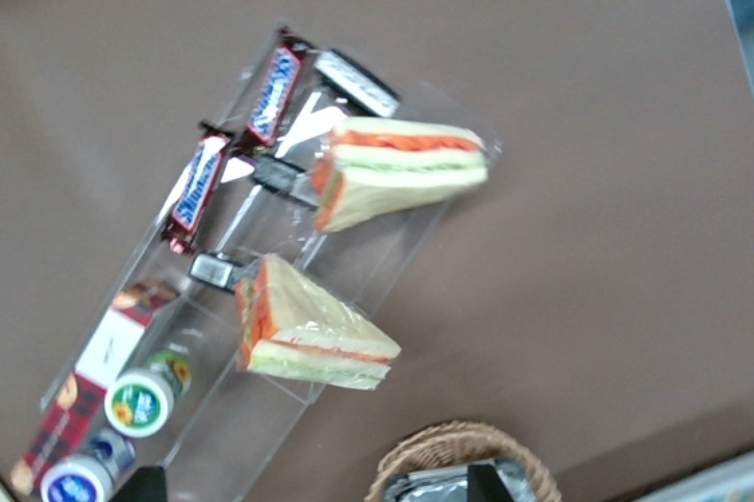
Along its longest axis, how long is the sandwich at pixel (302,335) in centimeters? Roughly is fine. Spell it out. fourteen centimetres
